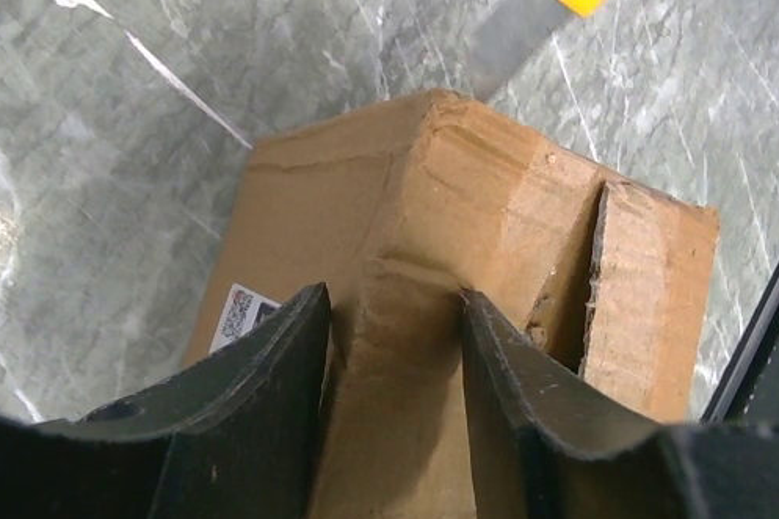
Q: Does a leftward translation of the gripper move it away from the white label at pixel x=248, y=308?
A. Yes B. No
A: B.
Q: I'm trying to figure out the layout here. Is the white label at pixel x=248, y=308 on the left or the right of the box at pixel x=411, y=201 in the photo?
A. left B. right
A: A.
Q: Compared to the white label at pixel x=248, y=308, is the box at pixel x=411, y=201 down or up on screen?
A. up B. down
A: A.
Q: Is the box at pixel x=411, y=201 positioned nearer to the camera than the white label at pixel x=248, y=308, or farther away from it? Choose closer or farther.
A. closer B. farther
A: A.
